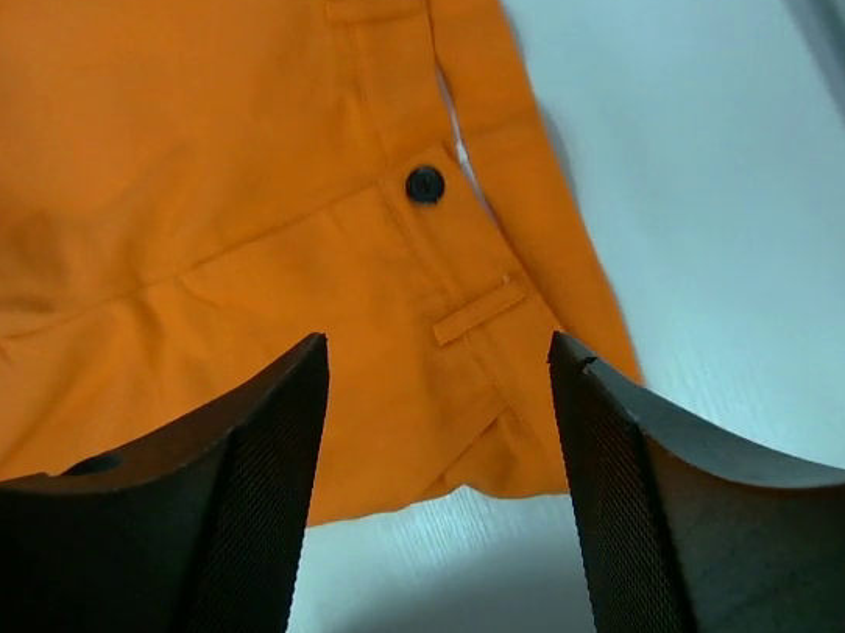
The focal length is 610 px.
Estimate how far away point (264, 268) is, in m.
0.345
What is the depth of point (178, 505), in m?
0.067
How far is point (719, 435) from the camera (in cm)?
8.7
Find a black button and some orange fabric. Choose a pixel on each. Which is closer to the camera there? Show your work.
Black button: pixel (424, 184), depth ≈ 31.7 cm
Orange fabric: pixel (195, 106), depth ≈ 36.2 cm
Comparison: 31.7 < 36.2
Answer: black button
